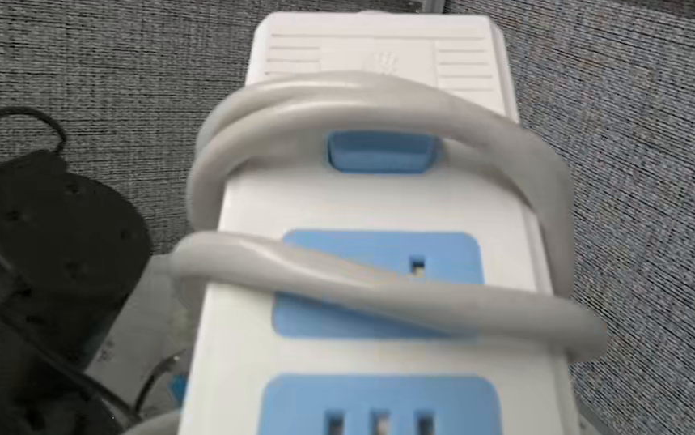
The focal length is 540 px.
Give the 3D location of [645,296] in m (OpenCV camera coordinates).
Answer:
(0.334, 0.080, 0.597)

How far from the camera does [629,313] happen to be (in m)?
0.614

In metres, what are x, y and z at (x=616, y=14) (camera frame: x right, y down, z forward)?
(0.319, -0.224, 0.603)

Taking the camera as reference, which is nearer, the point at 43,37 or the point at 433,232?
the point at 433,232

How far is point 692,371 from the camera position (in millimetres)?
556

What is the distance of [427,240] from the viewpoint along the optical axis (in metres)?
0.087

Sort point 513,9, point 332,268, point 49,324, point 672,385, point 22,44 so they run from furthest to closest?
point 513,9 → point 22,44 → point 672,385 → point 49,324 → point 332,268

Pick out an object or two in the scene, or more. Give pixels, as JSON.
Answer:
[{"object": "cord", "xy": [379, 289]}]

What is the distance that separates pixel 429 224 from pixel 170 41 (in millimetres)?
743

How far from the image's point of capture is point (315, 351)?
8.0 centimetres

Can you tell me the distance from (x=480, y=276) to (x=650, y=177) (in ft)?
1.948

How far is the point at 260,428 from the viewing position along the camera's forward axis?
0.076m

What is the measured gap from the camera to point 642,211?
59.3 centimetres

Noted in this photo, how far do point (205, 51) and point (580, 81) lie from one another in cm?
51.5

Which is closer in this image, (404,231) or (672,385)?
(404,231)

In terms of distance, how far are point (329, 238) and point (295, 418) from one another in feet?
0.083

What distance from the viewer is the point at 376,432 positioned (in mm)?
76

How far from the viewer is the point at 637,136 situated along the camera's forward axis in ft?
1.942
